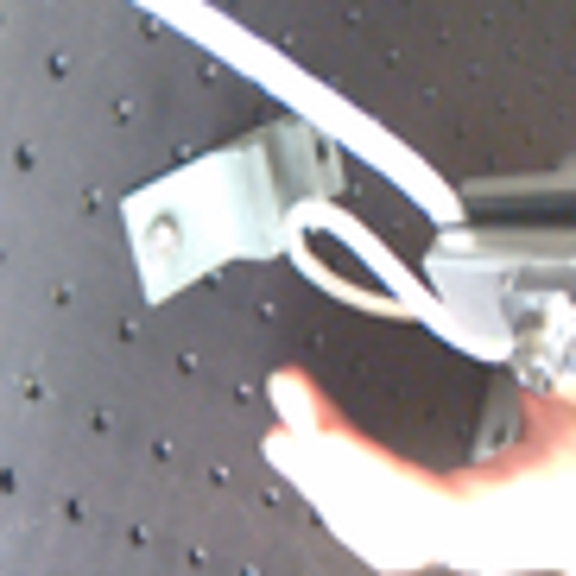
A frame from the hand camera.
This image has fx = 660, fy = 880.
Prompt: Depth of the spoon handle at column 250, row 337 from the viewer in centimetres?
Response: No spoon handle in view, so I can't say.

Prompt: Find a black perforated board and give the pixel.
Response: column 110, row 452

